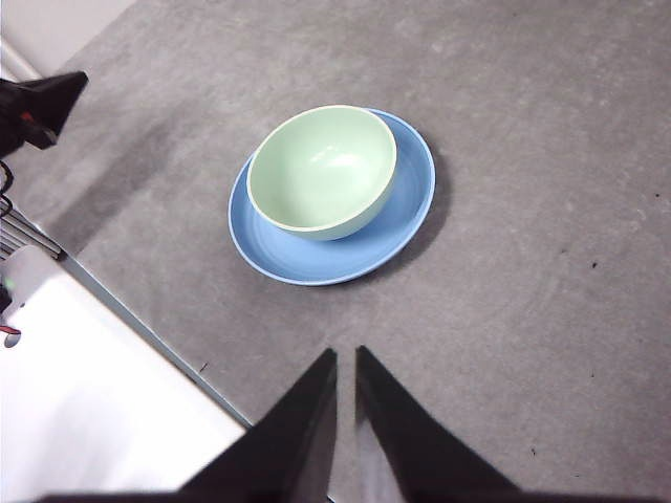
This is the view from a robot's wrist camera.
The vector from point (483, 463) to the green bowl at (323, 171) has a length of 0.407 m.
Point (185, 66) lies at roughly 0.629 m from the camera.
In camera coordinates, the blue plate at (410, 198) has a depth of 0.428 m.
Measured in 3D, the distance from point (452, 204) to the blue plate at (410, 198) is 0.038 m.
